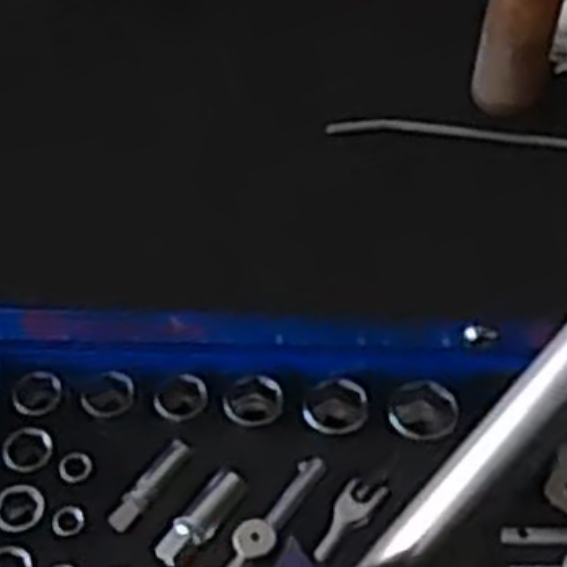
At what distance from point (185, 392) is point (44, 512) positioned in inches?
4.32

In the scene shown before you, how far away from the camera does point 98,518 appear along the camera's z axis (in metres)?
0.636

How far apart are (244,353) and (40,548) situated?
0.550ft

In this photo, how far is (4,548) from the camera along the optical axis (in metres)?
0.613

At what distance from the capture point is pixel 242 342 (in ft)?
2.304

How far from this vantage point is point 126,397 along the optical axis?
26.86 inches

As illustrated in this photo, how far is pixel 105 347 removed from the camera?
69.6cm

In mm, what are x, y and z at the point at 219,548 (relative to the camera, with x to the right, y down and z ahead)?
(-35, 147, 638)

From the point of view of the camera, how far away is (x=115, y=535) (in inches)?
24.90

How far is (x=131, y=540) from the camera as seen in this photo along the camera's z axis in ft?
2.077

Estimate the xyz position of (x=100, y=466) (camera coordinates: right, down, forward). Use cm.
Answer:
(-10.5, 10.5, 65.7)

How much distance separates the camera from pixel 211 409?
26.93 inches

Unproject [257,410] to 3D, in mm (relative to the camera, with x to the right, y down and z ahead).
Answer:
(-16, 77, 694)

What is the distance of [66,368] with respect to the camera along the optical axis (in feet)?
2.250

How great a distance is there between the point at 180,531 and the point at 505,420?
415 millimetres
